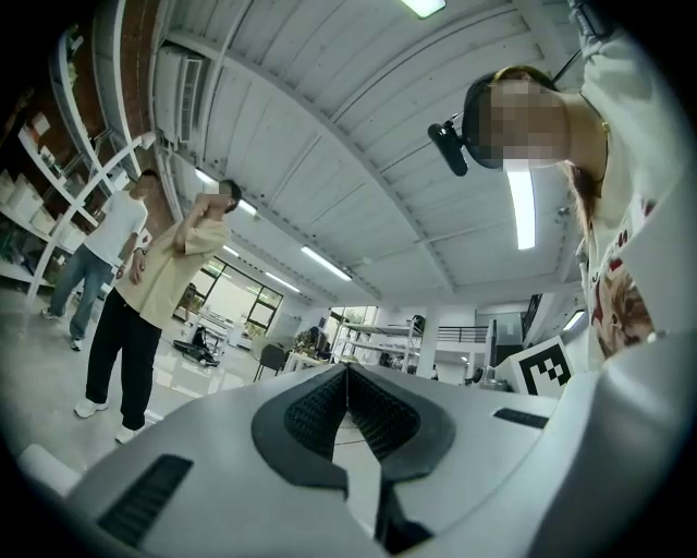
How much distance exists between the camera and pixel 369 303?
4761 millimetres

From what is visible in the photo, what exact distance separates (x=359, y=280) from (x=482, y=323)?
6.68 meters

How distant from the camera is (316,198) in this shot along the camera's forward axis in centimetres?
233.5

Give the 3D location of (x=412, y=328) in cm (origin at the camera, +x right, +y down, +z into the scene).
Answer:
(118.6, 87.4, 287.1)

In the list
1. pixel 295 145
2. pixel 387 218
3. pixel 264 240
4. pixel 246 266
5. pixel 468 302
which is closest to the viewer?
pixel 295 145

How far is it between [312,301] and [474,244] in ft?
15.84

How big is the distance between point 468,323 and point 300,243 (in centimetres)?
776.5

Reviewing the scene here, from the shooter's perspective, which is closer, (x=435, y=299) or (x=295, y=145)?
(x=295, y=145)

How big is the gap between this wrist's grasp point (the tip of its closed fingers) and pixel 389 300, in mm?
4326

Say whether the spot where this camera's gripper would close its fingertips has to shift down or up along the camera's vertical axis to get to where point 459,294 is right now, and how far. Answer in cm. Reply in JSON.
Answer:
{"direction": "down", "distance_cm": 22.2}

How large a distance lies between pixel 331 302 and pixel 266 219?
3495mm

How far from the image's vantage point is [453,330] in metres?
6.93

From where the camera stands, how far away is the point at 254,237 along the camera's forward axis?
3.83 meters

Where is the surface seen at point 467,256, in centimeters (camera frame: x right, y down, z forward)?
(197.1, -40.8, 235.3)

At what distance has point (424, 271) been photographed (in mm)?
3111

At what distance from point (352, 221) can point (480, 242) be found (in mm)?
2003

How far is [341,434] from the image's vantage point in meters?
1.79

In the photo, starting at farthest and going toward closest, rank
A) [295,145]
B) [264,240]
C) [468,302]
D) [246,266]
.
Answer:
[246,266]
[264,240]
[468,302]
[295,145]

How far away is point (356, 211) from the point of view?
236.0 centimetres

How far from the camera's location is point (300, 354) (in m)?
3.24

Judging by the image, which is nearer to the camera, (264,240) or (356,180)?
(356,180)

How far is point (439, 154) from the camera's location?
1.30 metres

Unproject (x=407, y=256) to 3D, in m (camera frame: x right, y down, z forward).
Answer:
(1.091, -0.452, 2.886)

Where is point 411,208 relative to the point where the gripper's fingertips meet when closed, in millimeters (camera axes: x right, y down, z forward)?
(823, -1013, 1881)

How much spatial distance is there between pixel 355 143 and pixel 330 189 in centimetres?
75.4

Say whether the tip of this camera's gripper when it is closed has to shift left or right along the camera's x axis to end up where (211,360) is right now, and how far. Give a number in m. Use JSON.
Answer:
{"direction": "left", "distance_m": 2.492}

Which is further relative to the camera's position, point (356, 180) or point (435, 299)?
point (435, 299)
